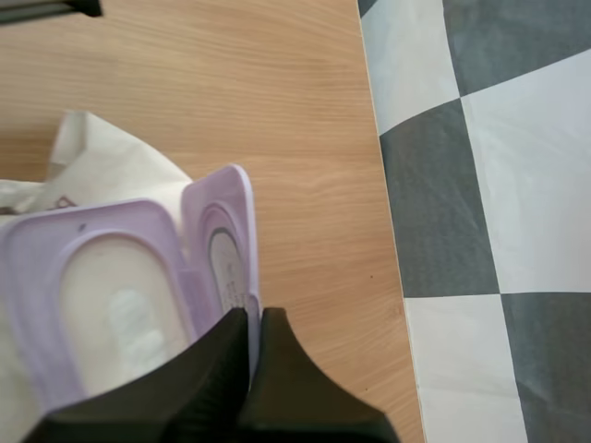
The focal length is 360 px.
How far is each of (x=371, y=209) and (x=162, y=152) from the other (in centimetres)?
17.7

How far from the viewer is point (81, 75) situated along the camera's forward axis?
0.20 metres

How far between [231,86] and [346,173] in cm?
11.5

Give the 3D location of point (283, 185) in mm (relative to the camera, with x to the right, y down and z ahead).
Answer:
(-10, -30, 268)

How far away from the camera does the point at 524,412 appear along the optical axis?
256 millimetres

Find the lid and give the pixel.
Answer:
(226, 244)

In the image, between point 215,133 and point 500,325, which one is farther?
point 500,325

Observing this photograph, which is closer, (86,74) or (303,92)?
(86,74)

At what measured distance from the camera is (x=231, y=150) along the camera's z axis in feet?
0.81

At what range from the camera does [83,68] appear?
204 mm

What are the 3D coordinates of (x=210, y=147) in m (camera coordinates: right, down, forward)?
(-0.059, -0.052, 0.240)

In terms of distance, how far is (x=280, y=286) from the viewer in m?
0.25

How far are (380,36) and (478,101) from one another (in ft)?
0.40

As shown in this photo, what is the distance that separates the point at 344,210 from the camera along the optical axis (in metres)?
0.30

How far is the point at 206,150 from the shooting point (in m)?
0.24

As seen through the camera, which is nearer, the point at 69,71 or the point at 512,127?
the point at 69,71

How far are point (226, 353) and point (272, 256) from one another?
171 mm

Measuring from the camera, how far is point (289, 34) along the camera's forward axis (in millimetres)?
291
